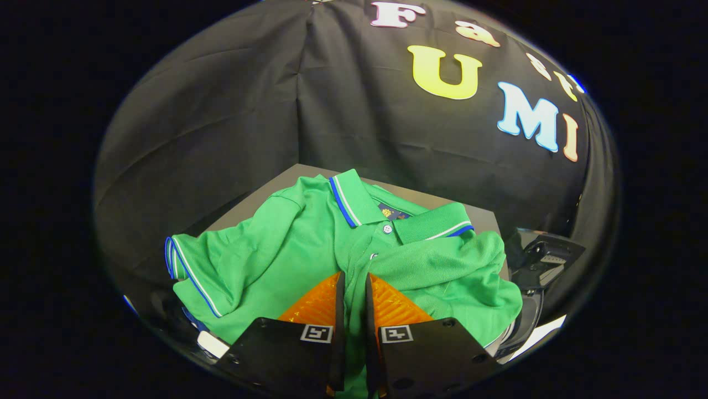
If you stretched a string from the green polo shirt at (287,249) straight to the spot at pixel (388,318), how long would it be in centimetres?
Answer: It comes to 12.4 cm.
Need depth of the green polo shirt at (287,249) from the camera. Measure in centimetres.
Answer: It's roughly 16.5 cm from the lens.
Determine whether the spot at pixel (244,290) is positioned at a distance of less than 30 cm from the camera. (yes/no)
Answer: yes
